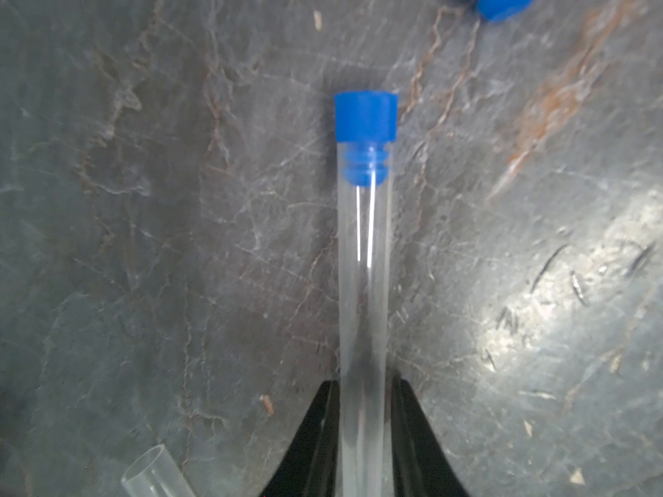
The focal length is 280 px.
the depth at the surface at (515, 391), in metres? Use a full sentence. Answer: The camera sees the surface at (515, 391) at a depth of 0.084 m.
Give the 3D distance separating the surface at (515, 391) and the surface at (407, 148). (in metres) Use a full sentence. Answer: The surface at (515, 391) and the surface at (407, 148) are 0.080 m apart.
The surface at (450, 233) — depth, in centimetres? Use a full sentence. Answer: The estimated depth of the surface at (450, 233) from the camera is 7.8 cm.
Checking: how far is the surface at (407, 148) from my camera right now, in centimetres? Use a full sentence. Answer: The surface at (407, 148) sits 7.6 cm from the camera.
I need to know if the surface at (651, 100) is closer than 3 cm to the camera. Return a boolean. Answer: false
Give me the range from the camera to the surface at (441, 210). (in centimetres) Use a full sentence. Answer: The surface at (441, 210) appears at a camera distance of 7.7 cm.
